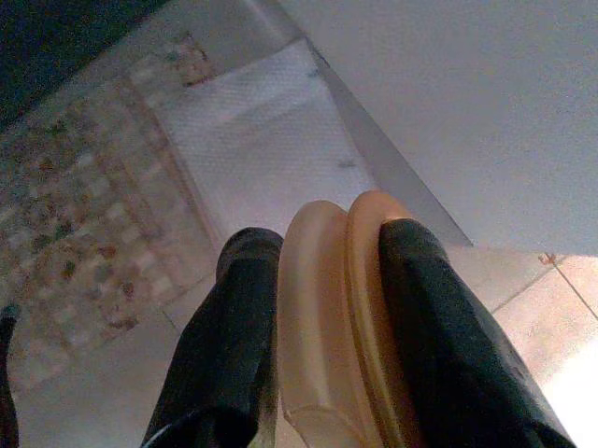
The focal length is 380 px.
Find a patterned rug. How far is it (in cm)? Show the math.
Position in the image: (105, 238)
Endpoints: (49, 123), (160, 307)
Span in the image = sqrt((160 - 49)**2 + (307 - 123)**2) = 215 px
Real span ~ 38.3 cm
Distance from the camera = focal length * real span / span in the image = 380 * 38.3 / 215 = 67.7 cm
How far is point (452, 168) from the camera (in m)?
0.51
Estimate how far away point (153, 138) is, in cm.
65.7
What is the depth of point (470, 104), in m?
0.38
